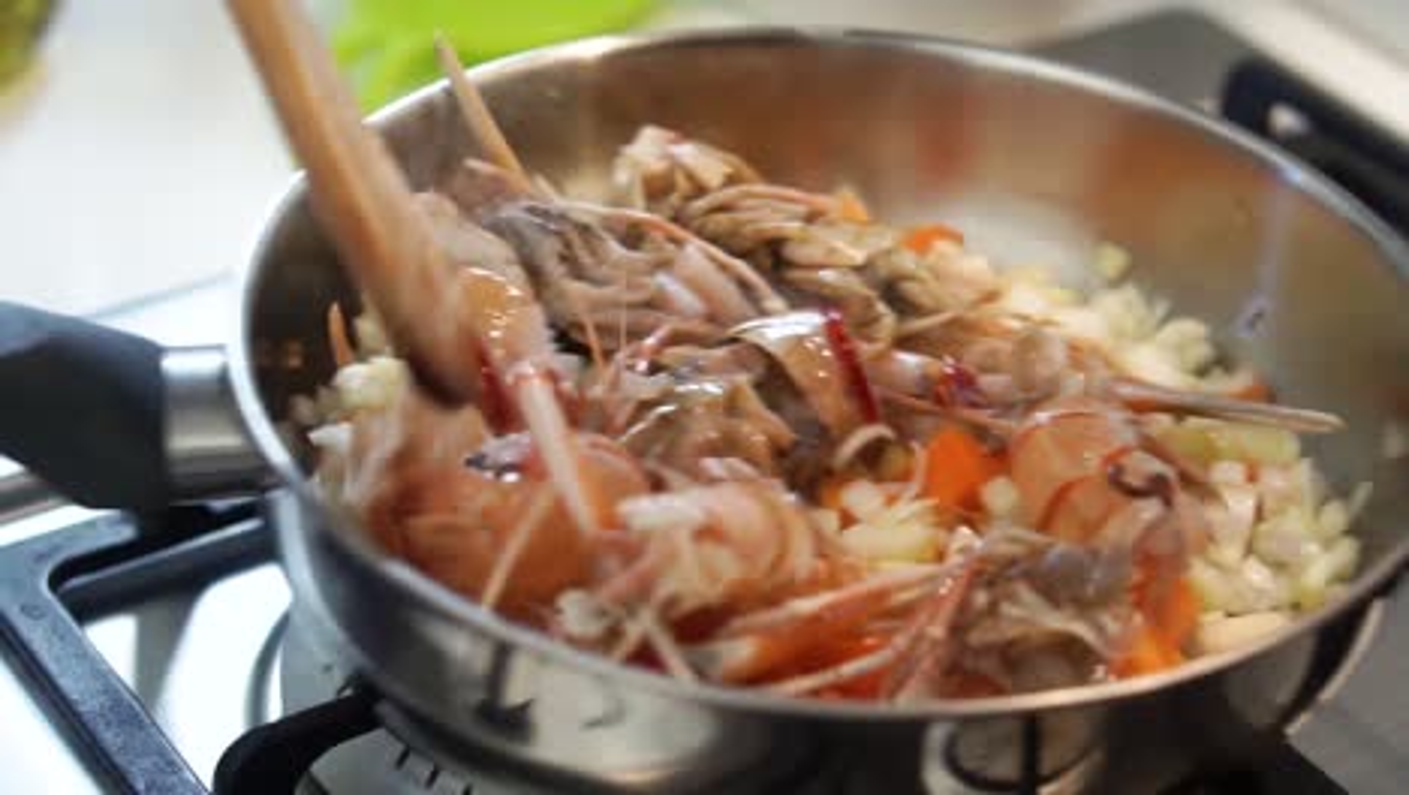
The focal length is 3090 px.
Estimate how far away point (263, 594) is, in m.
0.65
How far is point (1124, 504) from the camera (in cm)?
60.2
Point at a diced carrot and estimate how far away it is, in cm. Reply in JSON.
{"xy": [1160, 630], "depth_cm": 60.4}
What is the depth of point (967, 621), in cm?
57.5
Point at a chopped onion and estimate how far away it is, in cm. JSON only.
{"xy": [1238, 630], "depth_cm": 62.9}
